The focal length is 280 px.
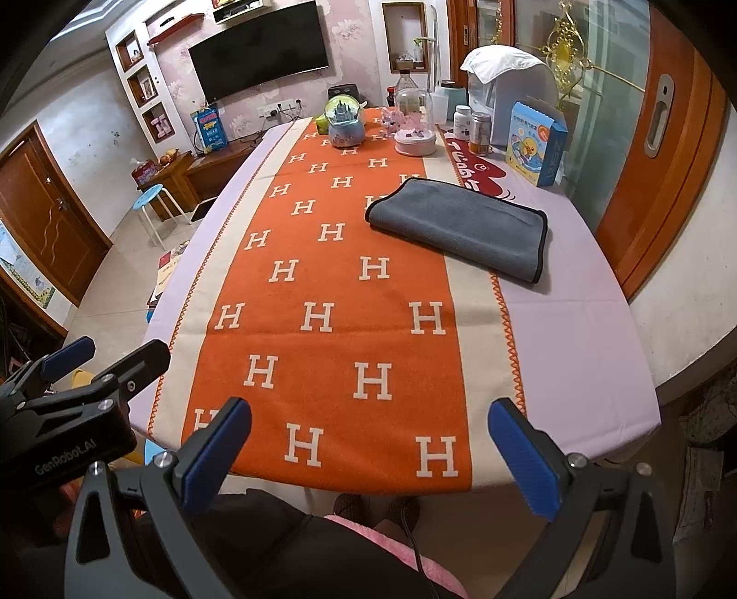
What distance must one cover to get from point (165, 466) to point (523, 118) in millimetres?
738

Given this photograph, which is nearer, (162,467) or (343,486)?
(162,467)

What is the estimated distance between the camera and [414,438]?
0.289m

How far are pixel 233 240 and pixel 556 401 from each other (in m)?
0.624

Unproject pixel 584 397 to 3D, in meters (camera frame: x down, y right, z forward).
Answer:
(0.105, 0.280, 0.278)

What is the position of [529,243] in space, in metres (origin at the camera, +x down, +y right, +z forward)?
(-0.122, 0.265, 0.403)

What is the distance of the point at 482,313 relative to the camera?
1.188 feet

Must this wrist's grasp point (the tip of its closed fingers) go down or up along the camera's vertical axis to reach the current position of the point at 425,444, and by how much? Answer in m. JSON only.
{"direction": "down", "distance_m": 0.103}

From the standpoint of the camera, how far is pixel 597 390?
0.911 feet

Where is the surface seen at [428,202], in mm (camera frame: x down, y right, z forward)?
(-214, 110, 487)

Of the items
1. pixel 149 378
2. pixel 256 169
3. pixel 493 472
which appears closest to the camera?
pixel 149 378

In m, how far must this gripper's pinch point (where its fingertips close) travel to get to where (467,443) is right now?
0.210

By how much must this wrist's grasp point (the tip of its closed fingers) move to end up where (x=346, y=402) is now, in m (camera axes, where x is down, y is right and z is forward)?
(0.063, -0.028, 0.193)

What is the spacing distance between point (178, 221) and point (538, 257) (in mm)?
2782

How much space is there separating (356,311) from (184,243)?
2.848 feet

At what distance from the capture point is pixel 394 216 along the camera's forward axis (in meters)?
0.444

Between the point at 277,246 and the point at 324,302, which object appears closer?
the point at 324,302

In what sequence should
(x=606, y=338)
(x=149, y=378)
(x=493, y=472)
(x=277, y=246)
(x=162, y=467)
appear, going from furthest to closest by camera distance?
1. (x=277, y=246)
2. (x=606, y=338)
3. (x=493, y=472)
4. (x=149, y=378)
5. (x=162, y=467)

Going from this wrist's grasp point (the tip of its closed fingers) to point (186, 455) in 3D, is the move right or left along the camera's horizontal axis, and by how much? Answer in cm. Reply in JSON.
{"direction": "left", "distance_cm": 6.1}

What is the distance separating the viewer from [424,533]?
781 millimetres

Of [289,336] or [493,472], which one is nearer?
[493,472]

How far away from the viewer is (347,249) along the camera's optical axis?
1.498ft

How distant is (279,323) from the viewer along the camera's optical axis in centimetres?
39.4

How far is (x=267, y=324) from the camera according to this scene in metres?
0.396

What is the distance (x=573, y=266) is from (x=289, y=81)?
8.017 ft

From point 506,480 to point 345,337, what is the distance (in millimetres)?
269

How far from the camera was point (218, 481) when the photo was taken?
3.04 inches
